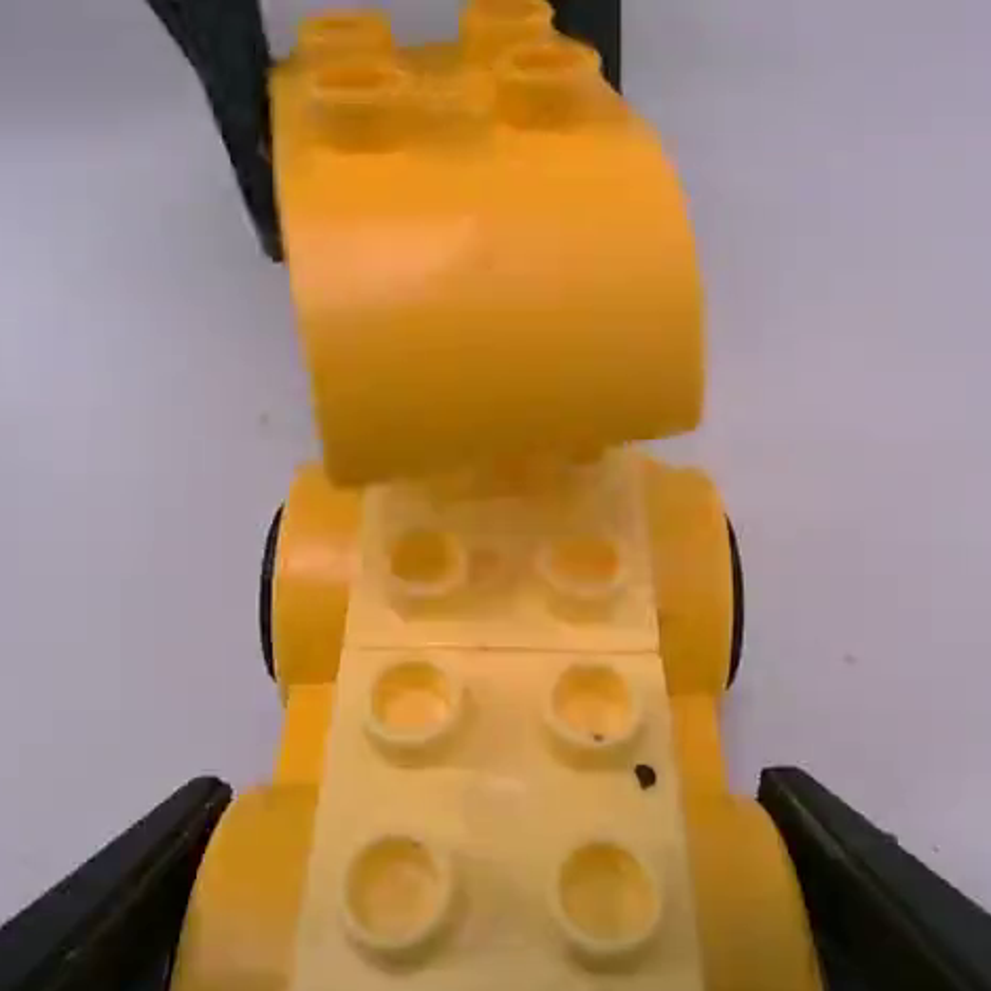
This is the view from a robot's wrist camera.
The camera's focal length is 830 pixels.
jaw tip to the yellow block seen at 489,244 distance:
2.5 inches.
